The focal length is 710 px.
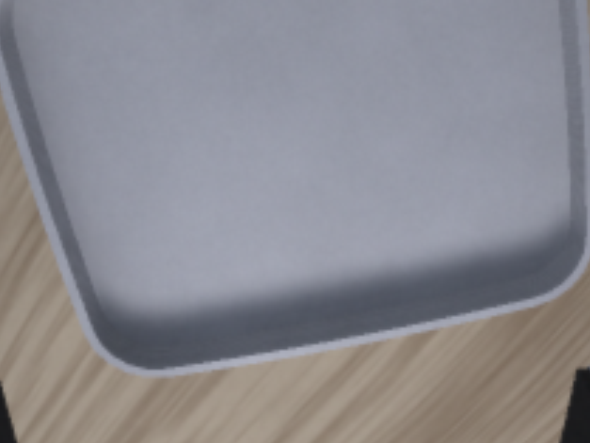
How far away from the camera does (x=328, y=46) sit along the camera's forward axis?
0.187 meters

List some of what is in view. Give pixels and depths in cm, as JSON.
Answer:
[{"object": "tray", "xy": [309, 114], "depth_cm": 19.6}]

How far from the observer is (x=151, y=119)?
194 millimetres

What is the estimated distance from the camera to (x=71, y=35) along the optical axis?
7.18 inches

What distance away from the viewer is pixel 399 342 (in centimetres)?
23.4

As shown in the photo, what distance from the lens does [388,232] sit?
0.698ft
